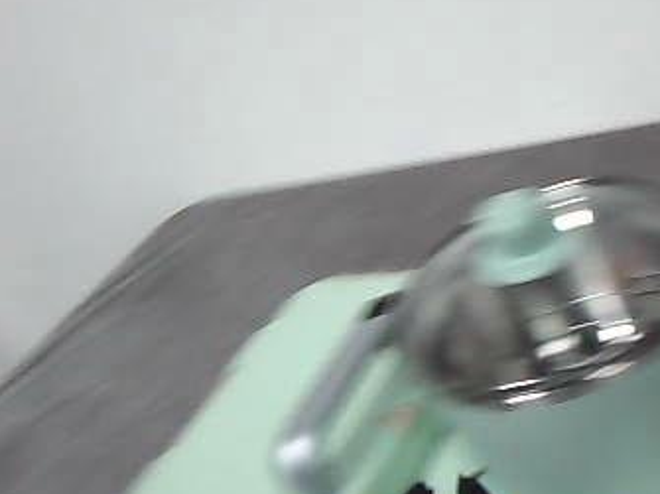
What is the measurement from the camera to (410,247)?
815 millimetres

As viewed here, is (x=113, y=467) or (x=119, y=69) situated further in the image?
(x=119, y=69)

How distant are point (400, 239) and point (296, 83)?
0.244 m

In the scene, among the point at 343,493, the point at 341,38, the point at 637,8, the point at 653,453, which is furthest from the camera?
the point at 341,38

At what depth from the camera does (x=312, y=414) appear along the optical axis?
0.451 meters

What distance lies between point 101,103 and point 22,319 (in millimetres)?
612

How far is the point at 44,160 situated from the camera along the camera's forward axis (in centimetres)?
128.2

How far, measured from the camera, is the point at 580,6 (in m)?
0.766

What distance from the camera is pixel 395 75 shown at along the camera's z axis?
0.912 m

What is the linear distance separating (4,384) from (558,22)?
67.8 cm

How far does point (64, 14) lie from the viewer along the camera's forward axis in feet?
3.526

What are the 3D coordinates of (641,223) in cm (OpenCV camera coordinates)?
(15.1, -1.2, 41.8)

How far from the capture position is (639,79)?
2.553 ft

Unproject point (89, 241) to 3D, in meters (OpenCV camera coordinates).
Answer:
(-0.345, -0.007, 1.352)

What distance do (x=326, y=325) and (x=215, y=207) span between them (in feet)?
1.884

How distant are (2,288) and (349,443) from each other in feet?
4.070

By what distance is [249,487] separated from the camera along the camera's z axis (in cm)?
48.7

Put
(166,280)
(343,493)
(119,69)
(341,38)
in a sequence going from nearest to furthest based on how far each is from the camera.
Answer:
(343,493), (341,38), (166,280), (119,69)

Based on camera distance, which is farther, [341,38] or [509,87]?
[341,38]

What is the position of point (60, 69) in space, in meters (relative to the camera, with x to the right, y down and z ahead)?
(-0.321, -0.212, 1.139)

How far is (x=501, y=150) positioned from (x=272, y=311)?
0.280 metres

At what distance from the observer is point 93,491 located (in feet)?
2.406

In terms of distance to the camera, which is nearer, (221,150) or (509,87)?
(509,87)
